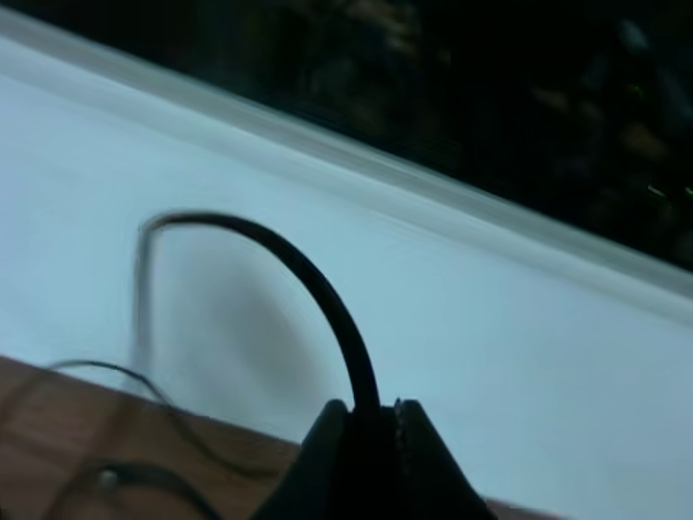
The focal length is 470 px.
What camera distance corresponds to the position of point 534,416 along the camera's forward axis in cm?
48.3

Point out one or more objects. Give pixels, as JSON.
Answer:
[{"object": "black cable", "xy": [324, 301]}]

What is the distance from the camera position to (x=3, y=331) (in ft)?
1.740

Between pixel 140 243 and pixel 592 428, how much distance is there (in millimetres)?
487

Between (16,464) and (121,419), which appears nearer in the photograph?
(16,464)

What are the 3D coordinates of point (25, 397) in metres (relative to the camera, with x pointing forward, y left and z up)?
(0.529, 0.350, -0.151)

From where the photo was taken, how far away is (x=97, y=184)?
39.9 centimetres

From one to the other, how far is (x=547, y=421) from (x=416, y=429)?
1.564 ft

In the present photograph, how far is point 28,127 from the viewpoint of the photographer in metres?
0.378

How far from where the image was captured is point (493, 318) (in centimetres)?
41.5

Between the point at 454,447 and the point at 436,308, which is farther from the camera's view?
the point at 454,447

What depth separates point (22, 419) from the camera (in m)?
0.512

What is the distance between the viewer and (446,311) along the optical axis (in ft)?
1.372

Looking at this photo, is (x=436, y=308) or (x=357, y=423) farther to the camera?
(x=436, y=308)

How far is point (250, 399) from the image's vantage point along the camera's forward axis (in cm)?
53.8

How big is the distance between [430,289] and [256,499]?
0.315 m

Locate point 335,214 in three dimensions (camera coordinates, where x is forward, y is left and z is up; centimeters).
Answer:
(37.9, 0.8, 3.7)

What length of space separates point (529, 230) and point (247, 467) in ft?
1.333
